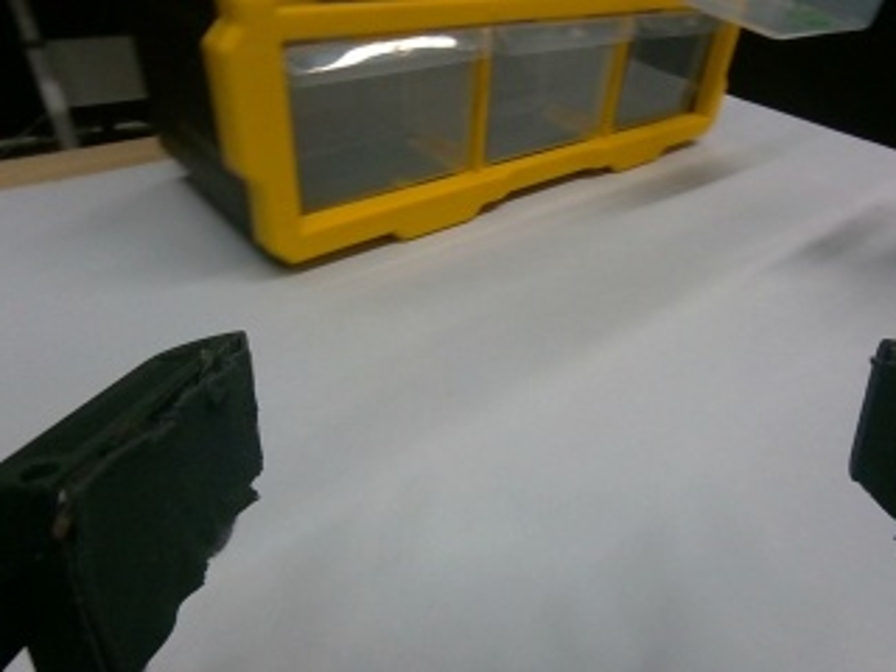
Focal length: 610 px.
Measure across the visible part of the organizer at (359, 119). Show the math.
Physical size ≈ 39.3 cm
Edge pixels: (161, 131), (704, 131)
Size in pixels = 704 − 161 = 543 px
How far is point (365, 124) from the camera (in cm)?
30.1
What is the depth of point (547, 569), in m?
0.19
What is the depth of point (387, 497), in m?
0.21
